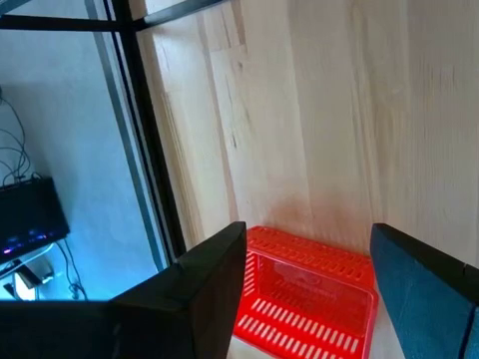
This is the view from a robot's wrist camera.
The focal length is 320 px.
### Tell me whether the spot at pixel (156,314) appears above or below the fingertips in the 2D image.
below

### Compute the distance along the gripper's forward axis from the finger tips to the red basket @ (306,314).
176 mm

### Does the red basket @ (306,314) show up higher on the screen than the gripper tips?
no

